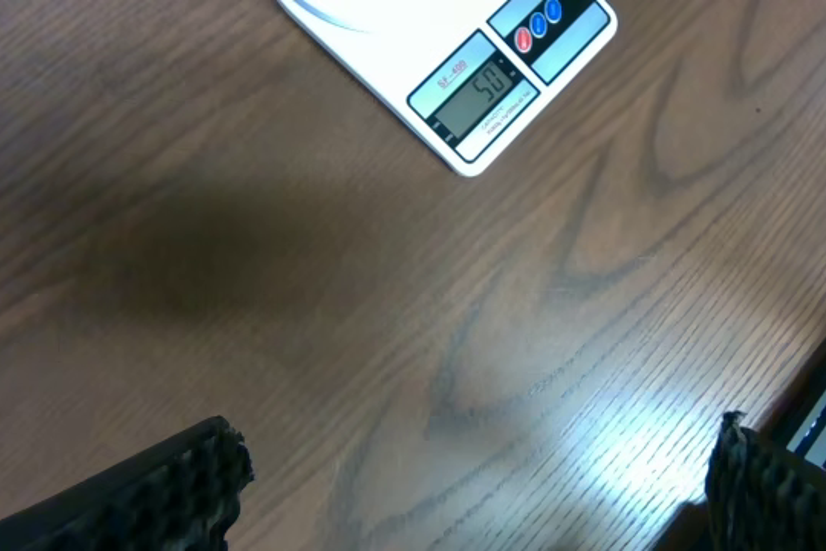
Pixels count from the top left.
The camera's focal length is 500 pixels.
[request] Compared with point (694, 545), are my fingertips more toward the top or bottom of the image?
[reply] top
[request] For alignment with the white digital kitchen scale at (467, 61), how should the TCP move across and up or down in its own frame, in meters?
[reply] left by 0.009m, up by 0.056m
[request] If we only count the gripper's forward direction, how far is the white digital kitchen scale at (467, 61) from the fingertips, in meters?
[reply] 0.262m
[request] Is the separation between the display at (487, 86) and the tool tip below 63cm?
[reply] yes
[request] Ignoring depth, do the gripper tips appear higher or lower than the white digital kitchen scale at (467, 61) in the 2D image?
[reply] lower
